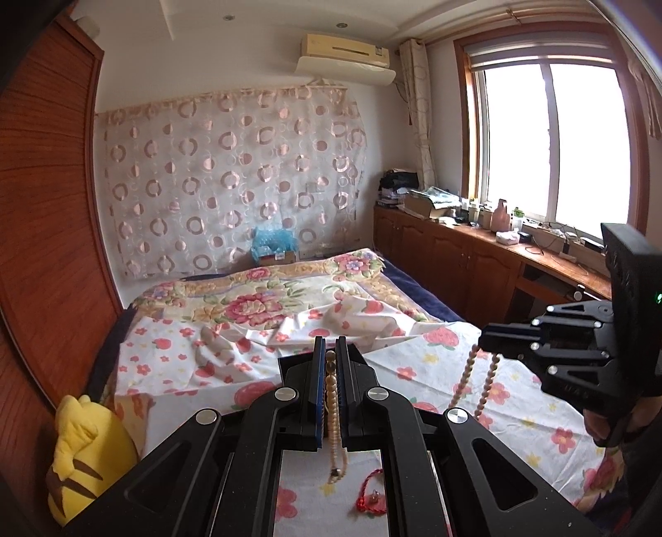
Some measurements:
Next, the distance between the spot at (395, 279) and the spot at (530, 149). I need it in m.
1.48 metres
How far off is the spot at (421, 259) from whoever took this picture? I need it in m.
1.89 metres
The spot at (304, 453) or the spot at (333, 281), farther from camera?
The spot at (333, 281)
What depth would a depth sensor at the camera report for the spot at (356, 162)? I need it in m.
2.10 metres
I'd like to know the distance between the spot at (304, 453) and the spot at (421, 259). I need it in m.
1.81 metres
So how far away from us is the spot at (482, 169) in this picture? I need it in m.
1.71 metres
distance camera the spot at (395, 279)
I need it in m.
1.36 metres
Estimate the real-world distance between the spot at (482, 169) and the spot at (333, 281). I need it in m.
1.60 metres
